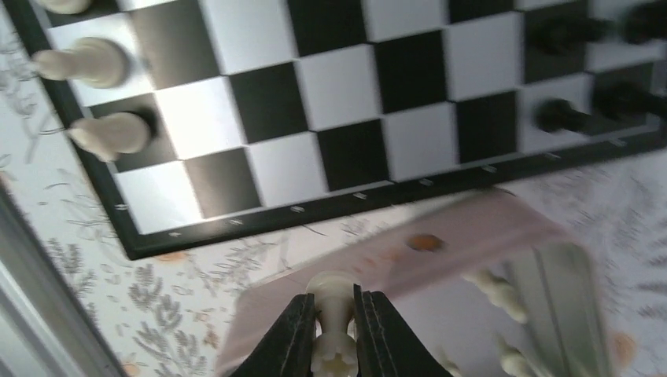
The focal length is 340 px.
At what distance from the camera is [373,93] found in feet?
0.491

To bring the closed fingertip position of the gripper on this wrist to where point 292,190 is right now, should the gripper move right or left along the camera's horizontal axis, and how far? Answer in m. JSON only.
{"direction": "left", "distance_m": 0.022}

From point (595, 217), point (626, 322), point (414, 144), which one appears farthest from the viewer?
point (626, 322)

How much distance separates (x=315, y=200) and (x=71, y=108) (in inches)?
4.55

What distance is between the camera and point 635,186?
7.47 inches

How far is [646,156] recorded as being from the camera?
0.184 meters

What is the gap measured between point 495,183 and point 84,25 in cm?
19.5

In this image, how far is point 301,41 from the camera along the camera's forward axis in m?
0.141

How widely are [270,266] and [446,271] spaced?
10.2 centimetres

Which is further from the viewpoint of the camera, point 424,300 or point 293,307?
point 424,300

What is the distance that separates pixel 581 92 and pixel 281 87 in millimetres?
137

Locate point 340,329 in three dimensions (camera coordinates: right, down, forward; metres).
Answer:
(0.002, 0.036, 0.088)

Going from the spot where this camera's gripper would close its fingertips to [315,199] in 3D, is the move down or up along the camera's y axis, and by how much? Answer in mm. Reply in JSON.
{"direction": "up", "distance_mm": 30}

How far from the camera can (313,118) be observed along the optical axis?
0.152 m

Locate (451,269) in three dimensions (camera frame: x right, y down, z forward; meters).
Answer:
(0.049, 0.033, 0.140)

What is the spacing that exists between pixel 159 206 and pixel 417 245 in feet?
0.421

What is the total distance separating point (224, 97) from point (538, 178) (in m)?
0.169

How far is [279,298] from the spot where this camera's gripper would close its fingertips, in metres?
0.096

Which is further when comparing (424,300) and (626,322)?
(626,322)

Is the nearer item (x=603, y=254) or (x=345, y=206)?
(x=345, y=206)

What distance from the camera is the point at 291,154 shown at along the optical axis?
0.158 meters

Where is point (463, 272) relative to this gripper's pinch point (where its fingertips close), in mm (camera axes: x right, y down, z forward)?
(51, -1, 42)

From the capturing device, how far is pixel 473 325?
21.2 cm

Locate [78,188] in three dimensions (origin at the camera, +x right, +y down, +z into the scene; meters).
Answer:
(-0.135, -0.001, 0.176)

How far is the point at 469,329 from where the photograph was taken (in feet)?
0.699

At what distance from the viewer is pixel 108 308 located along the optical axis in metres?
0.203

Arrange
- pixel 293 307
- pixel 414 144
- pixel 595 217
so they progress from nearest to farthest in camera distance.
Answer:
pixel 293 307 < pixel 414 144 < pixel 595 217
